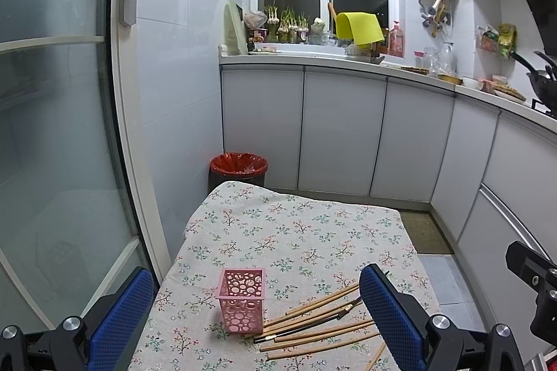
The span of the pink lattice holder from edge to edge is 7 centimetres.
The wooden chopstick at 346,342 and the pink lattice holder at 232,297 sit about 23 centimetres from each other.
